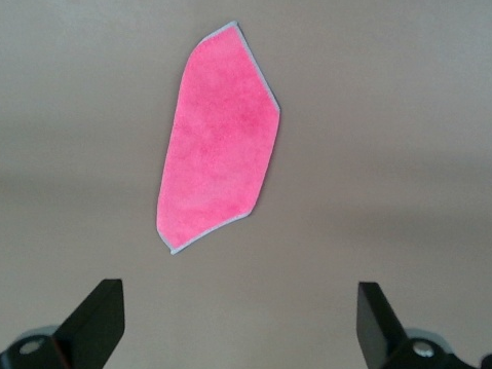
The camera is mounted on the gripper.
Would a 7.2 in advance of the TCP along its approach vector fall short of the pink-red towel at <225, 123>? yes
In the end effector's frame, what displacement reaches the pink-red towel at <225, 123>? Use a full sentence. The gripper should go 5 cm to the left, 4 cm up and 38 cm forward.
